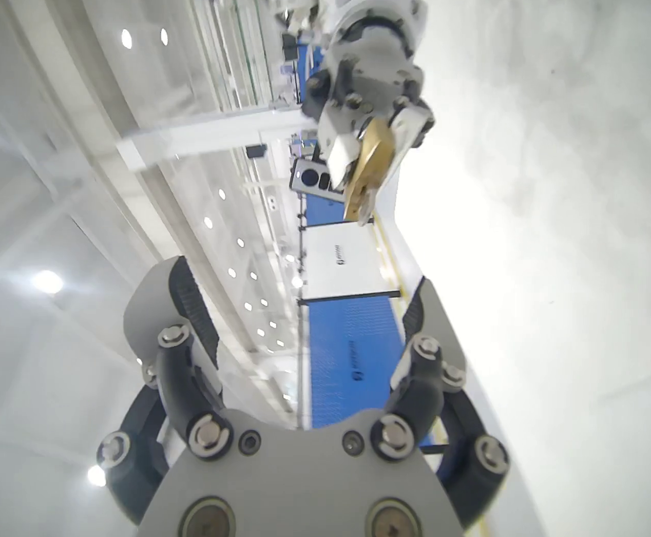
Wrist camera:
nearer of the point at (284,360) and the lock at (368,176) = The lock at (368,176)
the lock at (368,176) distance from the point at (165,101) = 5.37 m
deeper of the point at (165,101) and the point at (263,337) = The point at (263,337)
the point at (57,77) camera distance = 2.36 m
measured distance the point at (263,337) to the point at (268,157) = 4.29 m
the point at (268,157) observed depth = 5.15 m
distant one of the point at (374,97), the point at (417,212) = The point at (417,212)
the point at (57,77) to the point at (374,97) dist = 4.46 m
